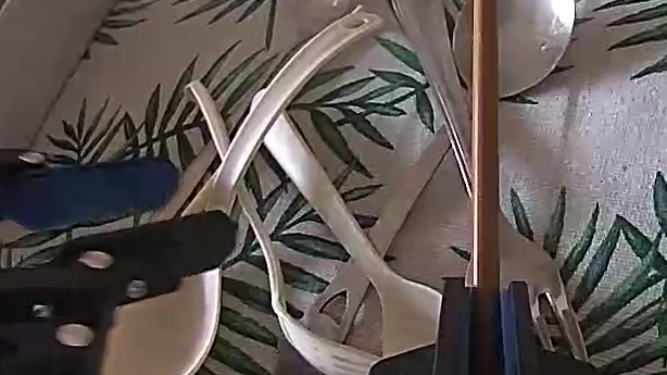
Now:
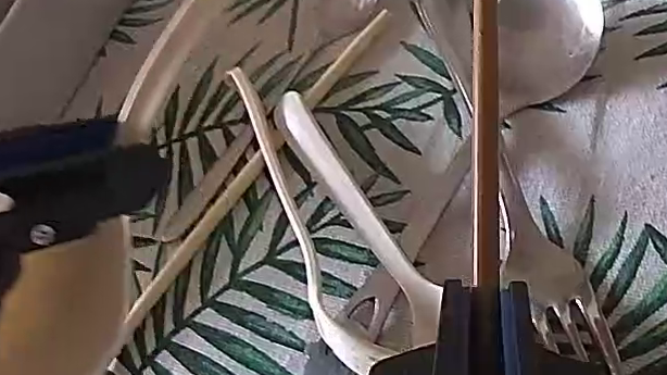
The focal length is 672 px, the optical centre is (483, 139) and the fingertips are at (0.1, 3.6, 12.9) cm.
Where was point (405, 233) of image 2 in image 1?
[376, 228]
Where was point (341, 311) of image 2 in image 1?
[313, 305]
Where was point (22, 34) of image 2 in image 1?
[8, 37]
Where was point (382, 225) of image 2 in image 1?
[354, 221]
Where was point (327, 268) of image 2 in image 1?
[298, 262]
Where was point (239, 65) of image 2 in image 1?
[218, 64]
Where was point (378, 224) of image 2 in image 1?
[350, 219]
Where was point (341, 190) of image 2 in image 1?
[315, 186]
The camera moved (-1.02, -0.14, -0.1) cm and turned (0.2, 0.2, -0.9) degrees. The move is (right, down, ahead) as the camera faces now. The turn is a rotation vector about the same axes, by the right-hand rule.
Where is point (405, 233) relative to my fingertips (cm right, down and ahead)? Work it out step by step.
In image 1: (376, 228)
Lens distortion: small
Without the rotation = (376, 228) rotated by (-0.2, -0.2, 0.9) degrees = (372, 229)
Shift in x = 372 - 405 = -33 px
Pixels from centre = 372 - 483 = -111 px
Depth = (focal length * move right - pixels from centre * move ahead) / shift = (672 * (-1.02) - (-111) * (-0.1)) / (-33) = (-685.44 - 11.1) / (-33) = -696.54 / (-33) = 21.1 cm
Right of the camera = (x - centre x) * depth / focal length = (405 - 483) * 21.1 / 672 = -2.4 cm
Down from the camera = (y - centre y) * depth / focal length = (233 - 139) * 21.1 / 672 = 3.0 cm
From the fingertips = (right, down, depth) - fingertips = (-2.4, 3.0, 21.1) - (0.1, 3.6, 12.9) = (-2.5, -0.6, 8.2) cm
Would the fingertips close on that exact spot? no
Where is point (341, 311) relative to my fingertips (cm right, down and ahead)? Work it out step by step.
In image 1: (313, 305)
Lens distortion: too large to triangulate
Depth ≈ 19.3 cm
Right of the camera ≈ -4.2 cm
Down from the camera ≈ 5.1 cm
From the fingertips = (right, down, depth) - fingertips = (-4.2, 5.1, 19.3) - (0.1, 3.6, 12.9) = (-4.3, 1.5, 6.4) cm
Would the fingertips close on that exact spot? no
